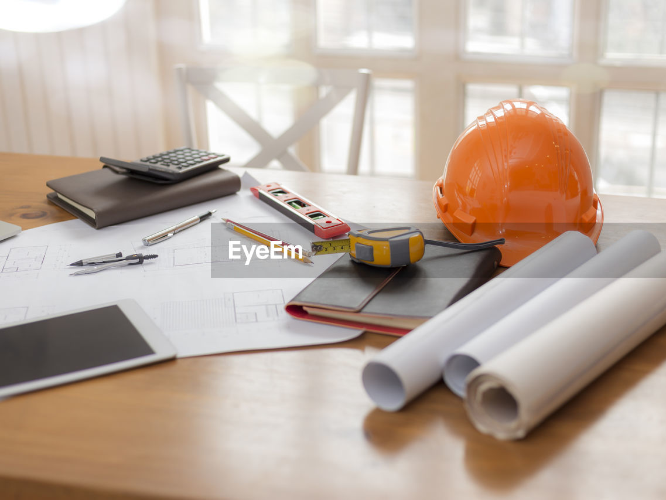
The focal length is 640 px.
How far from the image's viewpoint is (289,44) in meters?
2.78

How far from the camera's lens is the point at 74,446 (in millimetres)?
511

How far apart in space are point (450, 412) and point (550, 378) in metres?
0.09

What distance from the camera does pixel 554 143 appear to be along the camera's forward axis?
801 mm

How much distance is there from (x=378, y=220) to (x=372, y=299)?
34 cm

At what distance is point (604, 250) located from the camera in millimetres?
729

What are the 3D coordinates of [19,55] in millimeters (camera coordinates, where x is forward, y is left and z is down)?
(2718, 1336, -825)

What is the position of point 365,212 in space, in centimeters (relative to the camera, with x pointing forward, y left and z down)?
(105, -5, -6)

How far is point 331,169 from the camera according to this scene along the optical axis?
297cm

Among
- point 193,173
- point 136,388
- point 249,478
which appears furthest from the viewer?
point 193,173

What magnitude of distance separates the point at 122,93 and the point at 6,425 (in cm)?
251

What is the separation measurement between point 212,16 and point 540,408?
2732mm

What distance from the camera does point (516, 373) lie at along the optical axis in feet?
1.60

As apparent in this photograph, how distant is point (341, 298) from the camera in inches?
27.1

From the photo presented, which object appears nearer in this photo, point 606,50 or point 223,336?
point 223,336

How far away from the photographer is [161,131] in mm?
2934

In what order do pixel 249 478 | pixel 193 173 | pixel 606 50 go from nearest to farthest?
pixel 249 478 → pixel 193 173 → pixel 606 50

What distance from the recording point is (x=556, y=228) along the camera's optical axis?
81cm

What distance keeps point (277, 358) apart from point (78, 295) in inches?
11.1

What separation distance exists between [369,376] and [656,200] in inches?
29.9

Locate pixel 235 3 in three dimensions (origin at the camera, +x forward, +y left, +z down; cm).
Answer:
(282, 43, -108)

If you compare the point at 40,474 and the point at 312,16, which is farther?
the point at 312,16

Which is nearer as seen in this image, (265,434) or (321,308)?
(265,434)
